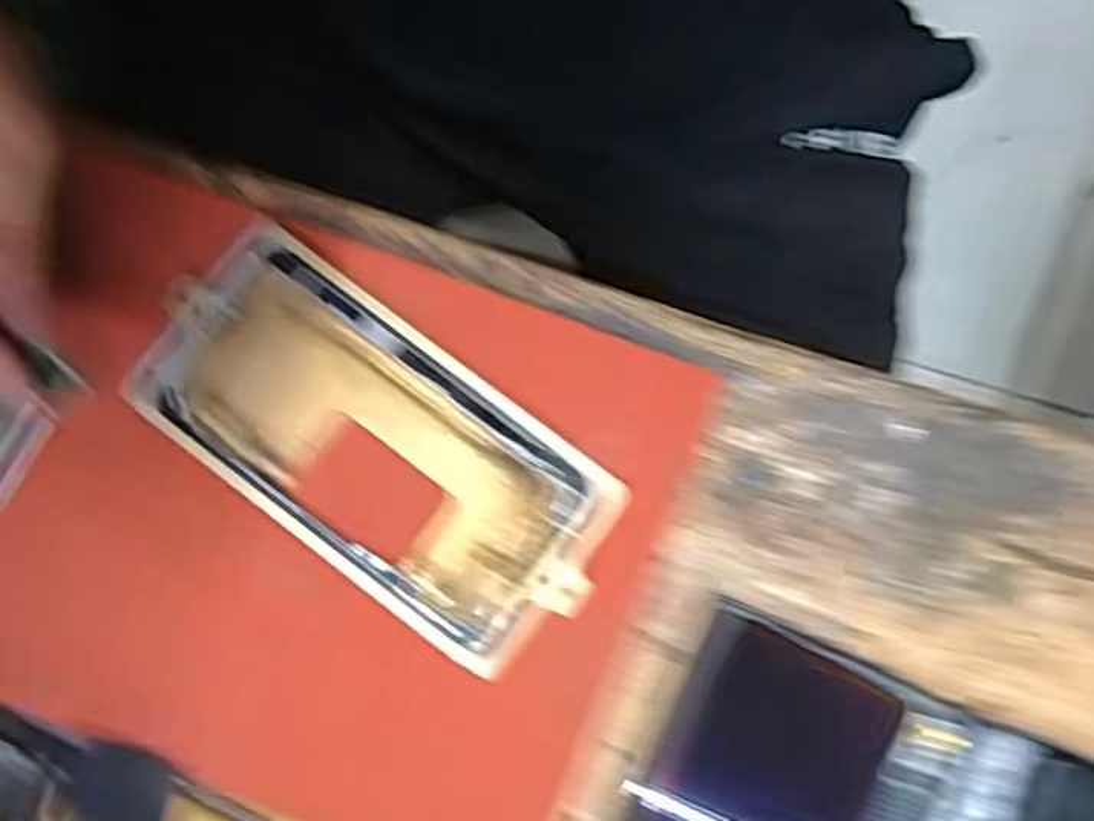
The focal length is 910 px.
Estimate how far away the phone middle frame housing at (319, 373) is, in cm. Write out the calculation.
Edges: (180, 307), (582, 606)
Real size ≈ 18.0 cm
Size in pixels = √((582 − 180)² + (606 − 307)²) = 501 px
Depth = focal length × real size ÷ size in pixels = 910 × 18.0 ÷ 501 = 32.7 cm
